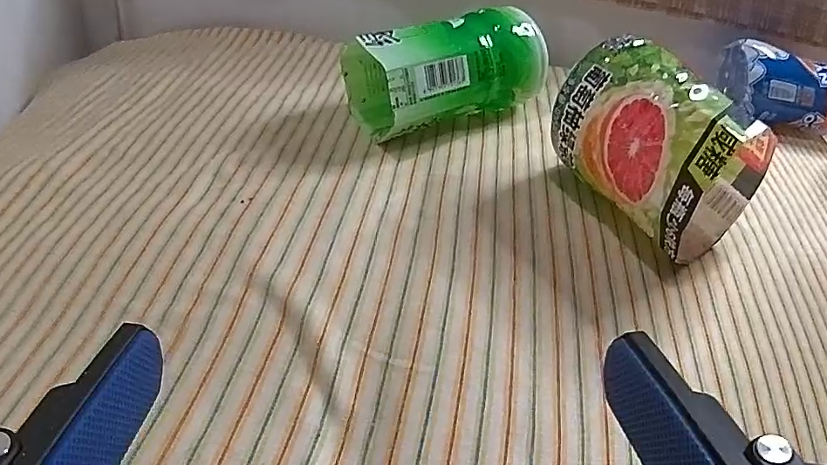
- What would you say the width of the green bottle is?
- 56 millimeters
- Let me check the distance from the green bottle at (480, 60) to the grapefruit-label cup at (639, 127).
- 110 millimeters
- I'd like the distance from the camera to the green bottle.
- 303 millimeters
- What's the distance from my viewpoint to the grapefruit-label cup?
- 223 millimeters
